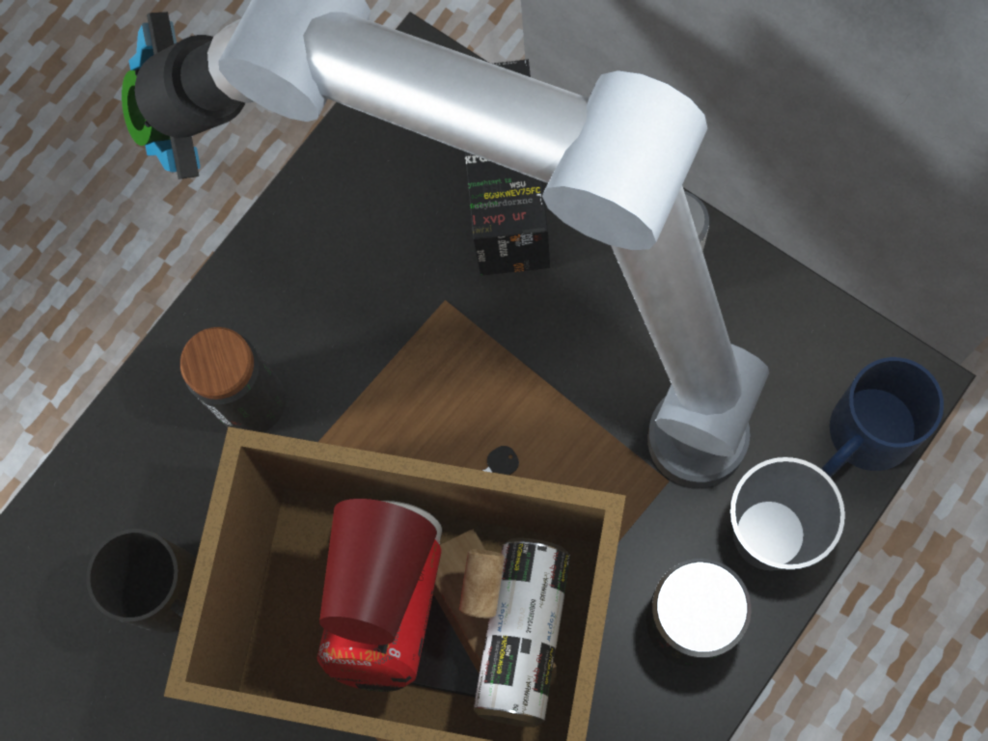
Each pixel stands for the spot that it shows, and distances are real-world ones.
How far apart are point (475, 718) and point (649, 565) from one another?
0.626ft

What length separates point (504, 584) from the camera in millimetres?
1085

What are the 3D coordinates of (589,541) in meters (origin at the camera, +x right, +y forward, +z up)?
(0.080, 1.206, -0.143)

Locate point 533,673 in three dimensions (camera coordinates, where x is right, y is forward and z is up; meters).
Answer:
(0.029, 1.057, -0.223)

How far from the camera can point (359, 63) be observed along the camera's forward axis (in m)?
0.784

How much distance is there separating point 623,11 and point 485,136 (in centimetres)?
77.9

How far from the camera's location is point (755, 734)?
6.228 feet

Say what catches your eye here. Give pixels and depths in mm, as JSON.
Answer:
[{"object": "cup", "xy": [372, 568], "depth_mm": 1017}, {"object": "jar", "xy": [233, 379], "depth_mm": 1123}]

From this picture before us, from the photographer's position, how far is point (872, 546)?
76.96 inches

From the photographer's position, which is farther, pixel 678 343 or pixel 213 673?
pixel 213 673

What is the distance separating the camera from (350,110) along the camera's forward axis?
1328mm

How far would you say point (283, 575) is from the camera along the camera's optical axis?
3.979 ft

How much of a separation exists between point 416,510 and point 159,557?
0.814 feet

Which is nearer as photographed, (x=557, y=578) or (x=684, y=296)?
(x=684, y=296)

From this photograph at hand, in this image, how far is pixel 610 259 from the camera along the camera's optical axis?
1275 millimetres

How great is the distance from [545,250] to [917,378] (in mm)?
324

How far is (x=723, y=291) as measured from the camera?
1261mm

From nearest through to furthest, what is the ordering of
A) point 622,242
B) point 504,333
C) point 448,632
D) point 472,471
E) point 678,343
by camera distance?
point 622,242
point 678,343
point 472,471
point 448,632
point 504,333
